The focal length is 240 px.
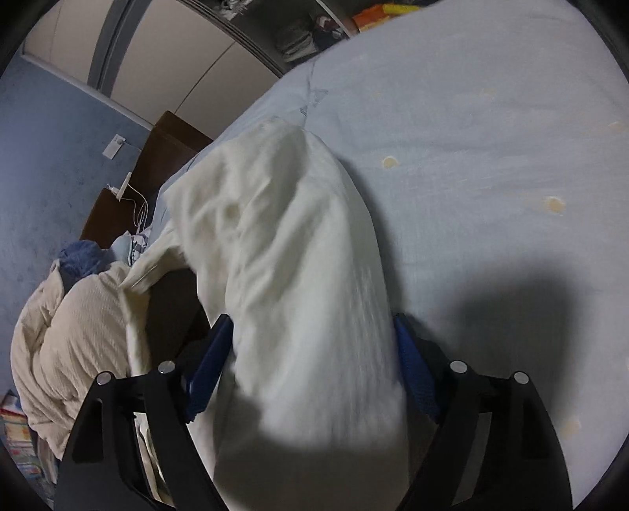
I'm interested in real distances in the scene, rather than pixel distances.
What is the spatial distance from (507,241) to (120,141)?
1753 mm

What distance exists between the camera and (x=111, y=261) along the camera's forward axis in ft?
2.65

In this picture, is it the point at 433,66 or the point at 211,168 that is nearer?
the point at 211,168

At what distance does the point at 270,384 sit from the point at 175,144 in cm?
87.7

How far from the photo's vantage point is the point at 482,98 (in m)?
0.12

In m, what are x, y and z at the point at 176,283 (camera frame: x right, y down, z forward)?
(-0.102, 0.020, 0.162)

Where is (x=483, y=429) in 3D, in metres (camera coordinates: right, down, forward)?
(0.076, 0.077, 0.067)

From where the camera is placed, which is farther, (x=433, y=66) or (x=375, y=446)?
(x=433, y=66)

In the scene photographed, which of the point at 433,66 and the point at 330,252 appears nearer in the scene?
the point at 330,252

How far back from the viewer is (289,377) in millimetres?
85

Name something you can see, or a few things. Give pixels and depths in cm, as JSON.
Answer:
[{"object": "hood", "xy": [295, 235], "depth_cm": 10.9}]

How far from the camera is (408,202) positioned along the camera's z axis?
0.14 m

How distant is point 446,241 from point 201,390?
13.4 centimetres

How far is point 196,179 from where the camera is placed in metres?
0.12

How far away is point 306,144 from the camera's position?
0.14 metres

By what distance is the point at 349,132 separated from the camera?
0.21 m

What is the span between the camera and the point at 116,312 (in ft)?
1.85

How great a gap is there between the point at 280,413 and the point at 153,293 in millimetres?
131
